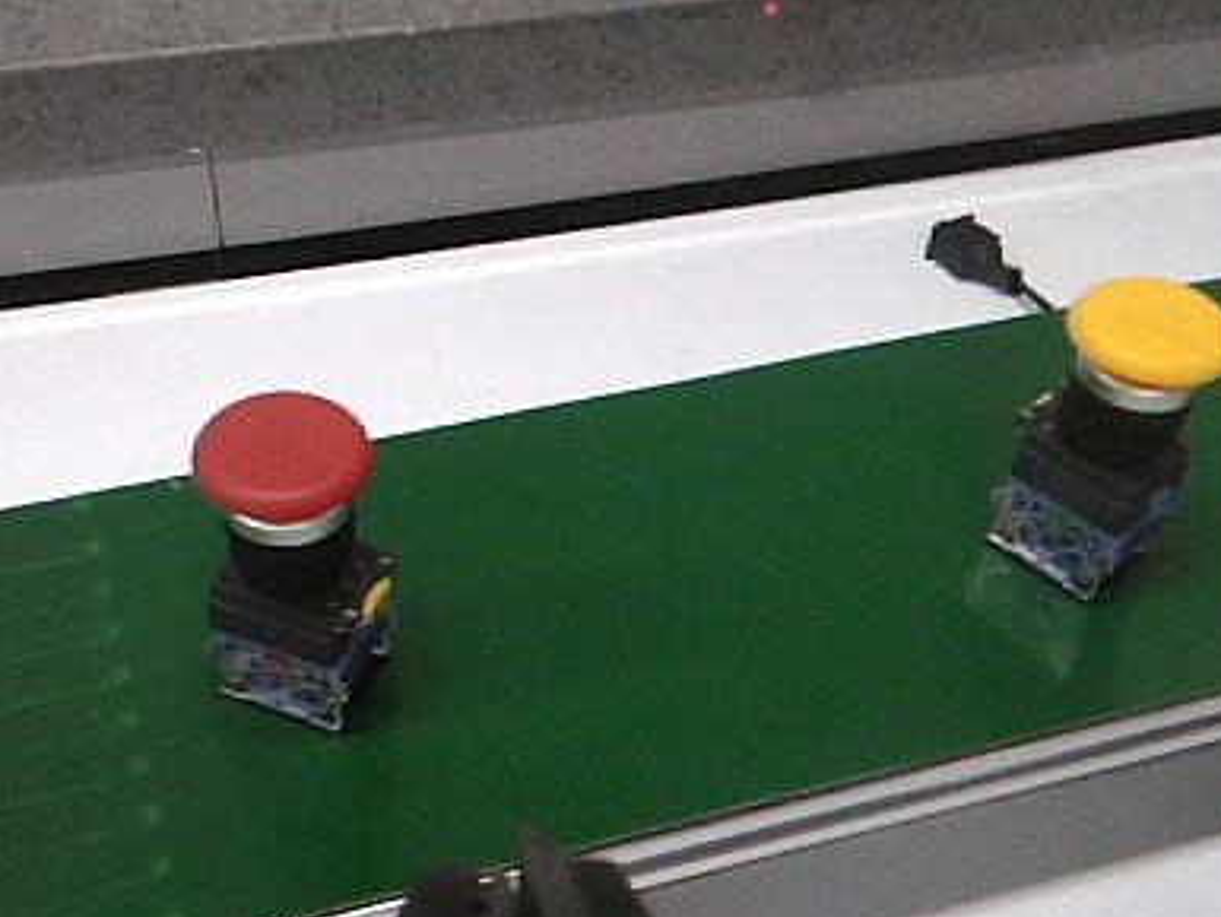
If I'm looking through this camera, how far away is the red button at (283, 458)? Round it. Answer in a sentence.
The distance between the lens and the red button at (283, 458) is 0.32 meters.
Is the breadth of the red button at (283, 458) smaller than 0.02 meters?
no
